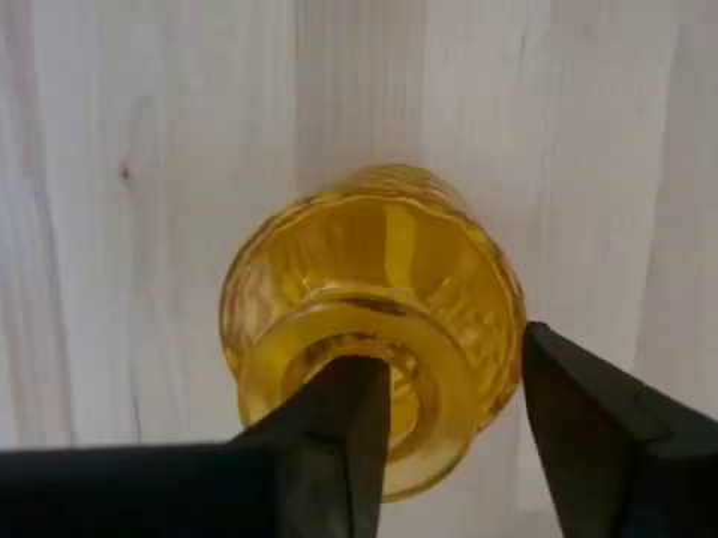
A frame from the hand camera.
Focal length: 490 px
gripper tip distance to the yellow vase seen at (370, 274) (metres):
0.028
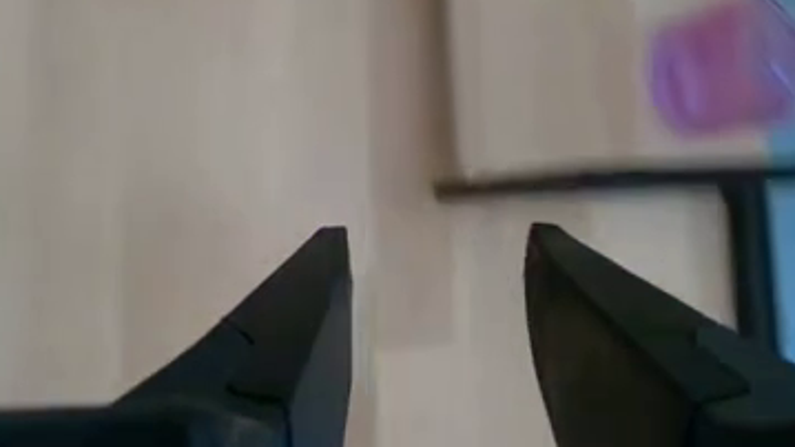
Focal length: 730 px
gripper tip distance to the pink vase seen at (731, 71) (metres):
0.337
